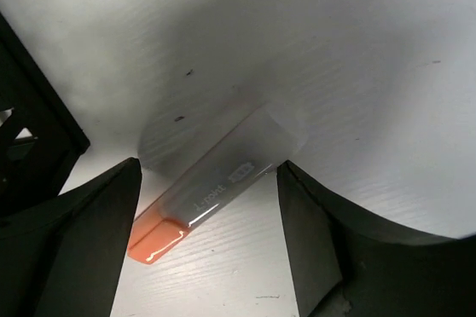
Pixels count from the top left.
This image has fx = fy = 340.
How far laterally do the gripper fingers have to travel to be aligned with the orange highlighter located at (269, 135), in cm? Right: 2.4 cm.
